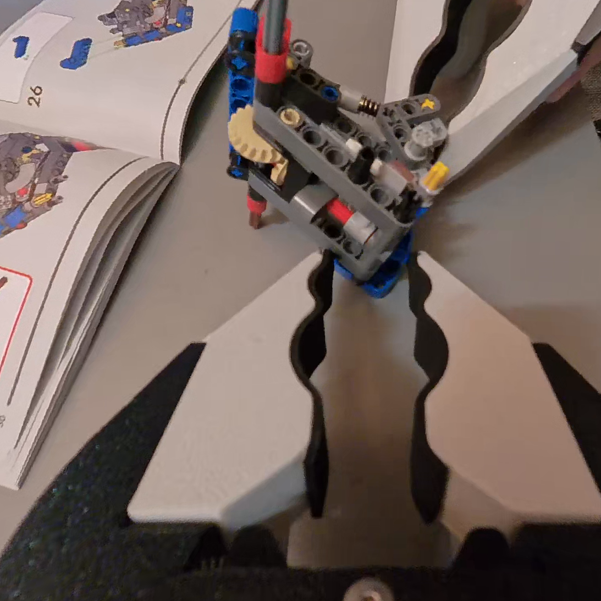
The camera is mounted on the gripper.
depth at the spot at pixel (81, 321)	18.0 cm.
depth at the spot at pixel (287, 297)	11.3 cm.
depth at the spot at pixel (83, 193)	18.2 cm.
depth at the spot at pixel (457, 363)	8.6 cm.
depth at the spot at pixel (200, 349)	9.8 cm.
